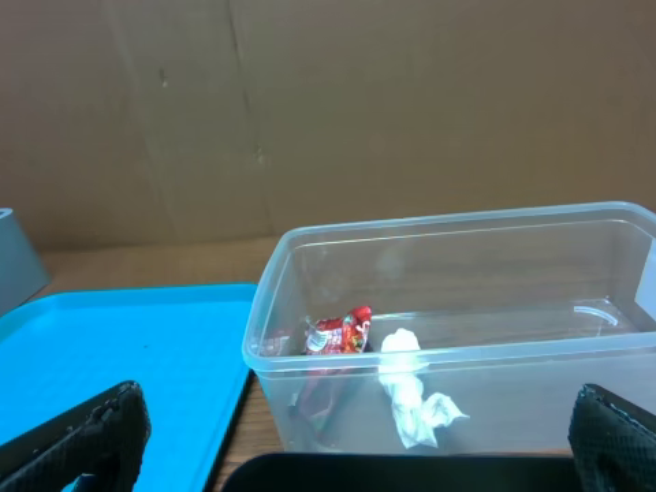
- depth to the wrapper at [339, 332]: 39.3 cm
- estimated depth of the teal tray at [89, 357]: 44.2 cm
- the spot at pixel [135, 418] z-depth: 9.4 cm
